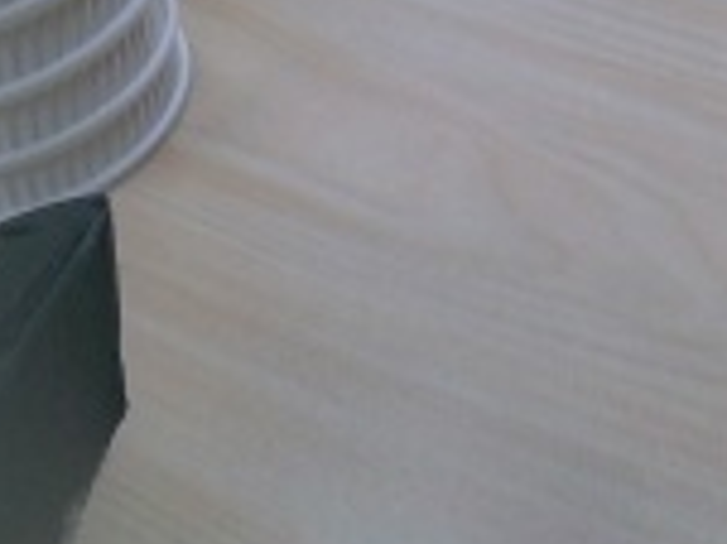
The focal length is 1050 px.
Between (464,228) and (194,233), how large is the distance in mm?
51

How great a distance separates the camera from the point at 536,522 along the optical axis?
16.0 centimetres

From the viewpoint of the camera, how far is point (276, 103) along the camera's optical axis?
0.224 meters

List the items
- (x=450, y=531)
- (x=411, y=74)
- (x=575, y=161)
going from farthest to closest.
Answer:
1. (x=411, y=74)
2. (x=575, y=161)
3. (x=450, y=531)

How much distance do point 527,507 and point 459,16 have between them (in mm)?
121

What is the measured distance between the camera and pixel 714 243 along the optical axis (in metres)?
0.191

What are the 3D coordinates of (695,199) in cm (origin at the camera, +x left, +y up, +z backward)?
(-6.3, 1.4, -19.8)

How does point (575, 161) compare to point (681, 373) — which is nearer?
point (681, 373)

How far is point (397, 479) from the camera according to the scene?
16.6 centimetres

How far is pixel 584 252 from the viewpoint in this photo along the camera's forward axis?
0.192m

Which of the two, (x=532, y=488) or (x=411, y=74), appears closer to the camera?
(x=532, y=488)

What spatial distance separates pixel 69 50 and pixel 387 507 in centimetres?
9.7

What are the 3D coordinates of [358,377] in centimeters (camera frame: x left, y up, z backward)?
(0.1, -1.8, -17.8)

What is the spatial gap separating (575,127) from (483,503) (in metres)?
0.085

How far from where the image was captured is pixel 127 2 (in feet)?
0.631

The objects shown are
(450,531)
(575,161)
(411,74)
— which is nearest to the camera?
(450,531)

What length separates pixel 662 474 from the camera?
6.43 inches

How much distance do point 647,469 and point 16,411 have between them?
0.114 metres

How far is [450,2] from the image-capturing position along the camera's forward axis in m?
0.241

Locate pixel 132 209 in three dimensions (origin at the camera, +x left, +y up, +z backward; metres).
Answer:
(0.045, 0.013, -0.207)

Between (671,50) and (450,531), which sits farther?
(671,50)

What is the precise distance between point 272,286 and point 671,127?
0.287 feet

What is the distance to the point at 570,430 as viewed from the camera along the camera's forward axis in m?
0.169
